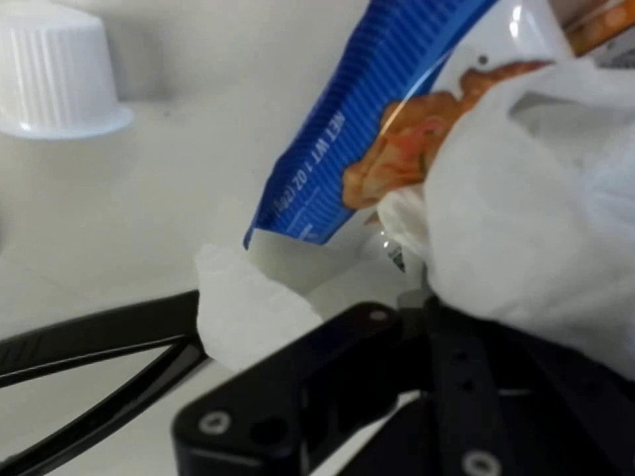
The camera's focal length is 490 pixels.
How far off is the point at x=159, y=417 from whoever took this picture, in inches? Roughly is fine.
~12 in
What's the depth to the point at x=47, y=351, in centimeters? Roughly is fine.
~23 cm
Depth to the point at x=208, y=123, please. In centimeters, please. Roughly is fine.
~17 cm
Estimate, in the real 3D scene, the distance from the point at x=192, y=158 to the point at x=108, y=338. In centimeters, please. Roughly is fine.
~10 cm
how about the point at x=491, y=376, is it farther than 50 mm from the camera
Yes
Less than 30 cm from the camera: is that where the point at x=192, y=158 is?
Yes
